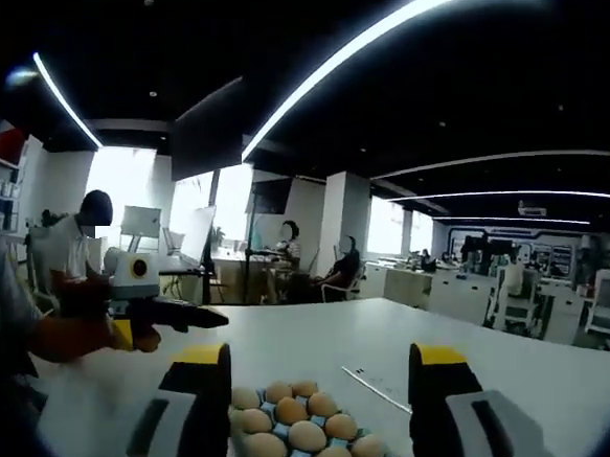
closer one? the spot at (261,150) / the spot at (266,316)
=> The spot at (266,316) sits closer.
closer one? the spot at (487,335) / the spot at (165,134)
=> The spot at (487,335) sits closer.
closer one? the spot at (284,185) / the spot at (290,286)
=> The spot at (284,185) sits closer.
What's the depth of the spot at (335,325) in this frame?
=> 65 cm.
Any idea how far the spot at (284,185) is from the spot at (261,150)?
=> Roughly 252 cm in a straight line.
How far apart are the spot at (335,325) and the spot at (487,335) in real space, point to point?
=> Close to 55 cm.
